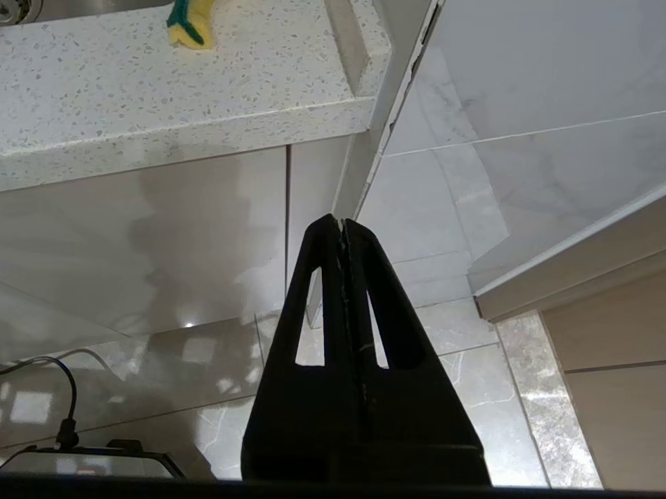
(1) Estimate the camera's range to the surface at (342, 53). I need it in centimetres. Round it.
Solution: Around 30 cm.
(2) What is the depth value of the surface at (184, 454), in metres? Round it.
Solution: Maybe 0.96 m.
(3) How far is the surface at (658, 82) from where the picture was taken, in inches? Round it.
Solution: Its depth is about 14 in.
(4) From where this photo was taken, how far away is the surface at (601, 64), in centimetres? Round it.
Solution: That's 31 cm.
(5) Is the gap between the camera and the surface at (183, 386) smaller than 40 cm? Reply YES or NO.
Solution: NO
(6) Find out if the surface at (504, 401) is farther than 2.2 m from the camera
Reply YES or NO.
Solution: NO
